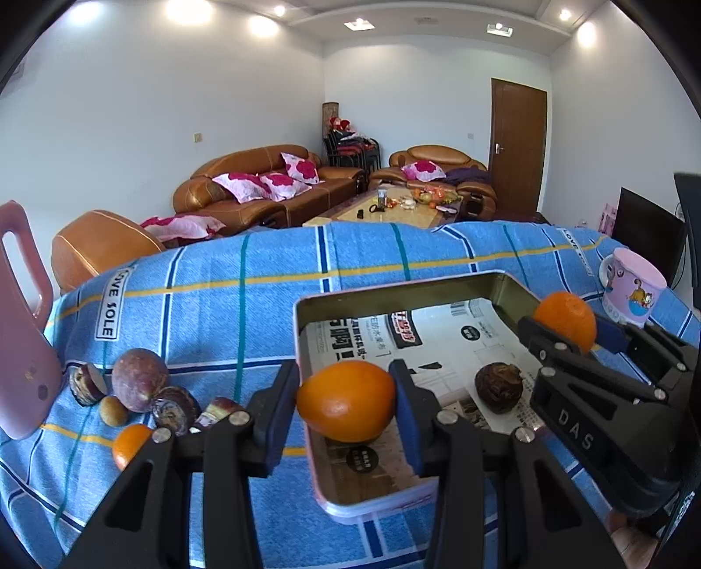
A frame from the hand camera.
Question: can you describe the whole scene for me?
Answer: two black grippers are working over a table with a blue striped cloth, and the near one is holding an orange fruit above a newspaper-lined tray. there are purple fruits and another orange one to the left, plus a pink pitcher and a pink mug at the sides. behind the table is a living room with brown sofas, a low table and a wooden door.

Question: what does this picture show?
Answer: it shows black robot-style grippers handling orange fruit over a tray on a blue-covered table, with a living room in the background.

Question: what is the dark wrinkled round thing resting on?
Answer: it's resting on the newspaper inside the tray.

Question: Which has the larger depth value, pixel 423,94 or pixel 142,184? Reply in plain English.
Answer: Pixel 423,94 sits farther back.

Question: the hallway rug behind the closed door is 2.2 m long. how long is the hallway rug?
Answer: the hallway rug is 2.2 m long.

Question: Of pixel 496,259 and the sofa located at 263,193, which one is farther from the camera? Reply in plain English.
Answer: Probably the sofa located at 263,193.

Question: Pixel 508,144 — depth? Answer in centimetres. Reply in plain English.
Answer: Somewhere near 287 centimeters.

Question: How much distance separates the camera from pixel 174,202? Answer in centimetres. Reply in plain English.
Answer: 187 centimeters, roughly.

